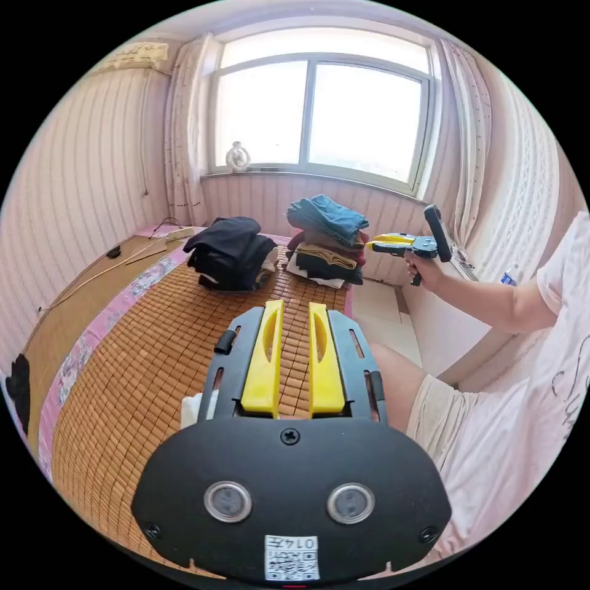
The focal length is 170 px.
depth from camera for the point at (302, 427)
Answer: ~1.9 inches.
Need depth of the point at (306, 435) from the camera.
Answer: ~1.8 inches.
